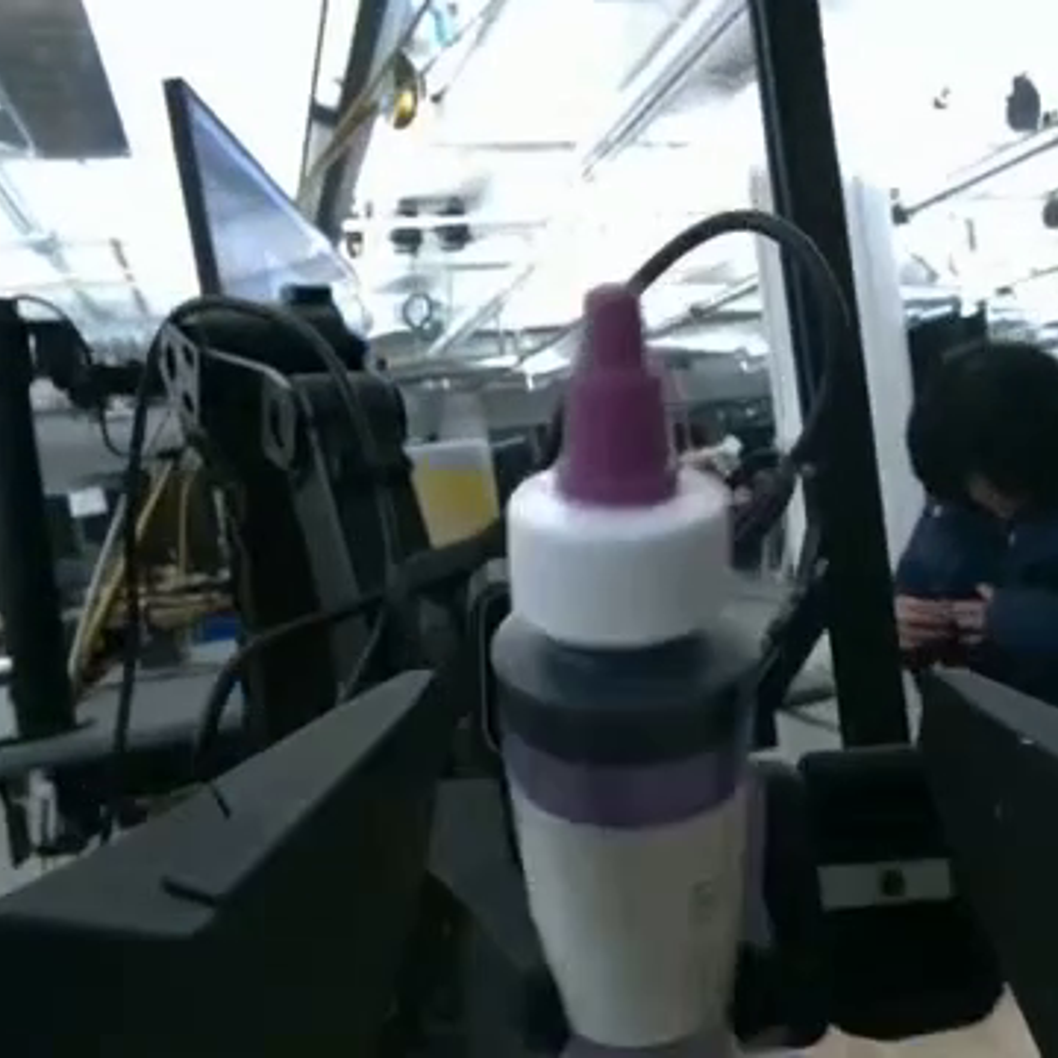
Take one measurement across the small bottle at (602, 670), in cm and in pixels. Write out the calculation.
True size ≈ 3.3 cm
Endpoints: (494, 668), (753, 675)
Size in the image = sqrt((753 - 494)^2 + (675 - 668)^2) = 259 px
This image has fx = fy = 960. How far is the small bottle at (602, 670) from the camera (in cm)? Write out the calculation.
Distance = focal length * true size / size in the image = 960 * 3.3 / 259 = 12.2 cm
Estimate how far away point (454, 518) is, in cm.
90.7
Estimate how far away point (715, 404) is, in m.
4.660
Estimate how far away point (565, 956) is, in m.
0.132
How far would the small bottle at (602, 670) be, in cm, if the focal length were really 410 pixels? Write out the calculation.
Distance = focal length * true size / size in the image = 410 * 3.3 / 259 = 5.2 cm
